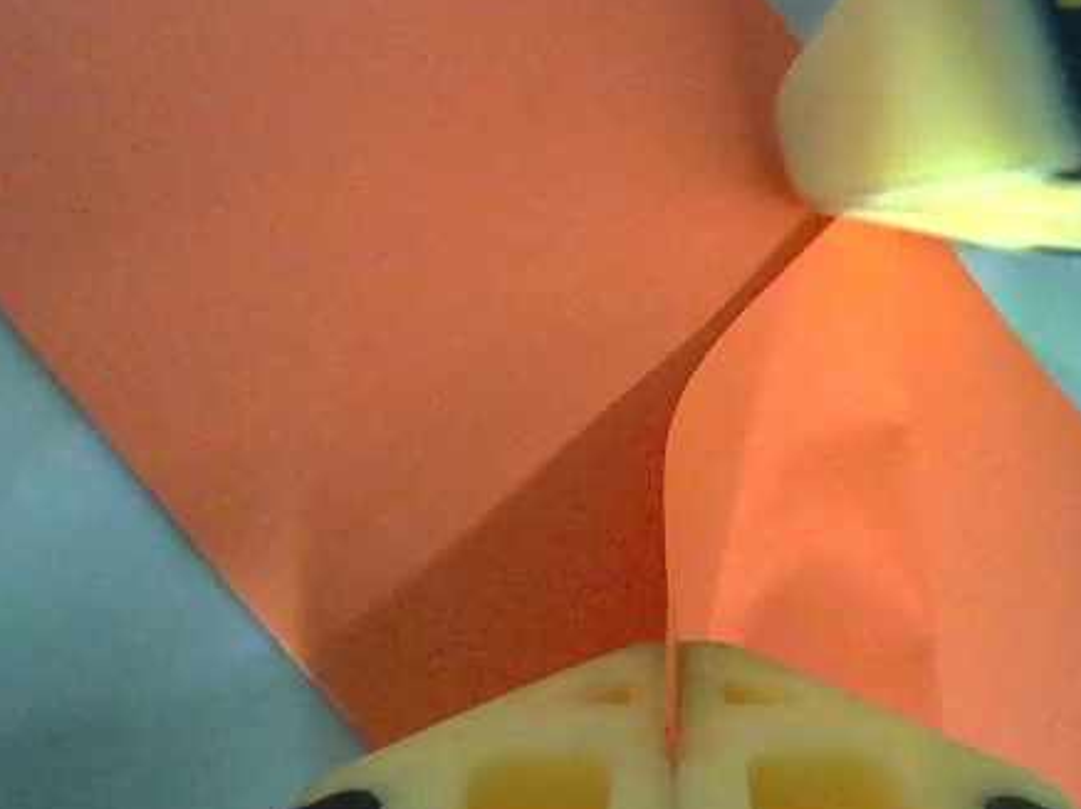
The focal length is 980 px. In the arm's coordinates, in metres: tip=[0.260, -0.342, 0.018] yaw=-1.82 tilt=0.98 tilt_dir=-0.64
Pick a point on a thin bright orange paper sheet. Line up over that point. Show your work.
Thin bright orange paper sheet: at (327, 77)
Where the gripper would land: (646, 637)
Error right in the picture ≈ -0.040 m
Error up in the picture ≈ 0.054 m
Picture right, in the arm's axes = (cos(yaw), sin(yaw)) = (cos(-1.82), sin(-1.82)) = (-0.247, -0.969)
Picture up, in the arm's axes = (-sin(yaw), cos(yaw)) = (0.969, -0.247)
Move = error right × picture right + error up × picture up = -0.040 × (-0.247, -0.969) + 0.054 × (0.969, -0.247) = (0.062, 0.025) m
New position = tip + move = (0.260, -0.342) + (0.062, 0.025) = (0.322, -0.317) m
Distance to move = √(0.062² + 0.025²) = 0.067 m
Lined up before moving (within 0.02 m)? 0.067 ≥ 0.02, so no
